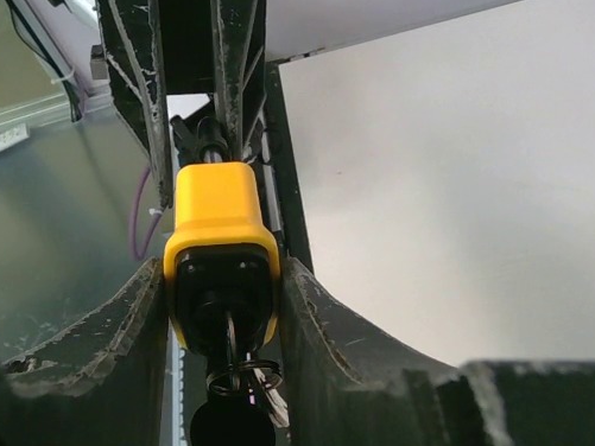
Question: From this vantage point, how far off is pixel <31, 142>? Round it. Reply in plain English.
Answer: I'd say 0.76m.

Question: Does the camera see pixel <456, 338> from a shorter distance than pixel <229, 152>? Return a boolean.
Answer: false

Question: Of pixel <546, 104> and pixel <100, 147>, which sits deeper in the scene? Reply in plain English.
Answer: Pixel <100, 147> is deeper.

